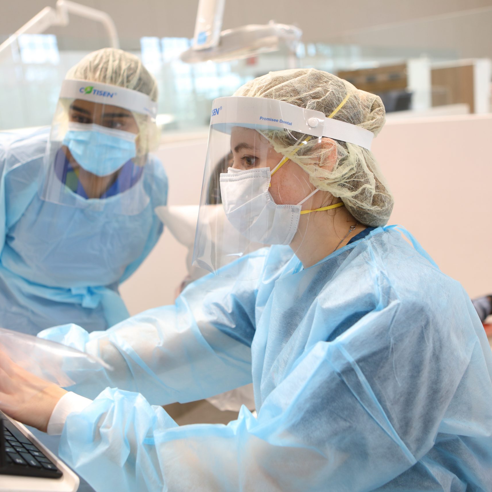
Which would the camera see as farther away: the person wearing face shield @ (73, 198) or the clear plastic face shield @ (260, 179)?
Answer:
My answer is the person wearing face shield.
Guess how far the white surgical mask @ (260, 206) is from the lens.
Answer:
Estimated at 38.2 inches.
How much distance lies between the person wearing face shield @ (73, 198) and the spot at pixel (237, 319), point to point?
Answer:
Somewhere around 16.9 inches.
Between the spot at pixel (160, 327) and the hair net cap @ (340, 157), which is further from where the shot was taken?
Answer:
The farther one is the spot at pixel (160, 327).
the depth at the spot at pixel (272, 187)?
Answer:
Estimated at 38.1 inches.
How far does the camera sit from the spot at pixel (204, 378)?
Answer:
Close to 43.6 inches.
